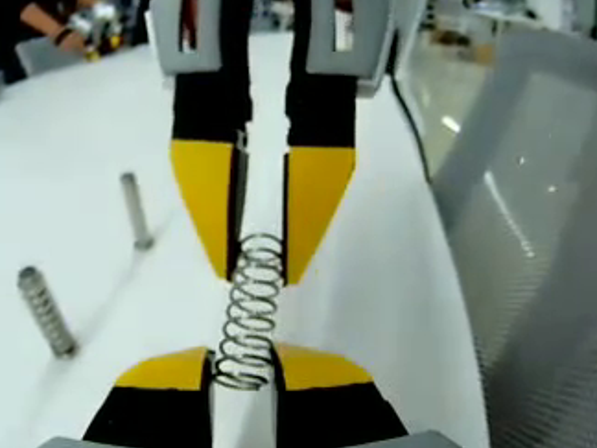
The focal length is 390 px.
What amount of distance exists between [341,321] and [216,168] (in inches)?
5.13

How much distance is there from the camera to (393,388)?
17.4 cm

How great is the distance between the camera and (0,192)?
33.7 centimetres

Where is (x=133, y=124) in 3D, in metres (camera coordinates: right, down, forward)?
(-0.237, -0.141, 0.517)

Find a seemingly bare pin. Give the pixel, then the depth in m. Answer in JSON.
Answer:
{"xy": [137, 211], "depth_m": 0.250}

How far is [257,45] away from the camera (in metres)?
1.179

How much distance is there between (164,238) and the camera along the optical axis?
0.914ft

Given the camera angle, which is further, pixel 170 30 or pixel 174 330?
pixel 174 330

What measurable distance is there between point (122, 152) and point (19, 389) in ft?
1.090

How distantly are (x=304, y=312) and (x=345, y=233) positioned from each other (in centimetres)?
8.4

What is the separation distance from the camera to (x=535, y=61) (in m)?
0.247

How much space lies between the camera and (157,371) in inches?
3.48

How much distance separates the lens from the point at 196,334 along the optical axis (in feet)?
0.667

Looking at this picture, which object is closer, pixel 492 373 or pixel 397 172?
pixel 492 373

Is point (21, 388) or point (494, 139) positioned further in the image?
point (494, 139)

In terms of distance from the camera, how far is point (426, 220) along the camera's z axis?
295 mm

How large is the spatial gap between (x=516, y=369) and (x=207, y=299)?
19.0 cm

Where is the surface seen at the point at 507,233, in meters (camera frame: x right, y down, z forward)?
(0.149, 0.011, 0.250)
